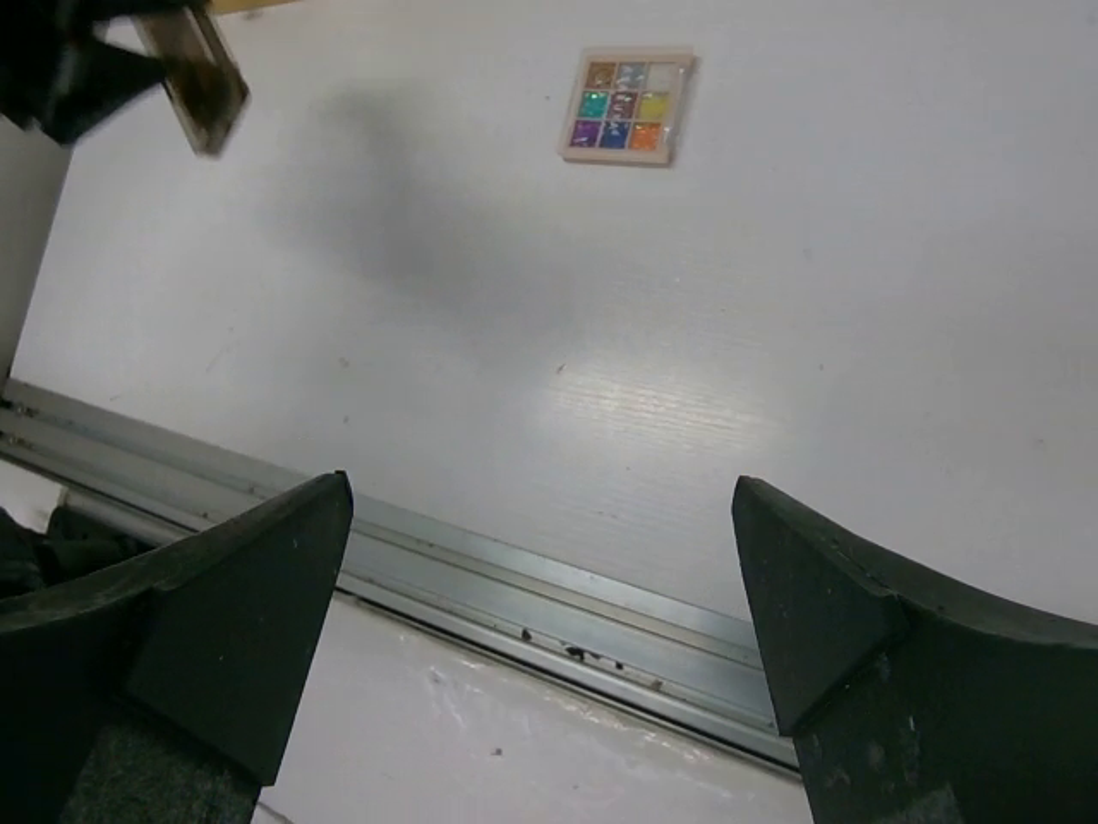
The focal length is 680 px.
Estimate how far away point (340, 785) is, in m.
0.417
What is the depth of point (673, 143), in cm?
39.2
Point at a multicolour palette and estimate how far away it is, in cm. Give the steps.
Pixel: (623, 110)
Edges: (612, 162), (639, 48)
Size in pixels = √((639 - 612)² + (162 - 48)²) = 117 px
Physical size ≈ 7.4 cm
Distance = focal length · physical size / size in pixels = 680 · 7.4 / 117 = 43.0 cm
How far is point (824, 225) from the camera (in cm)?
35.3
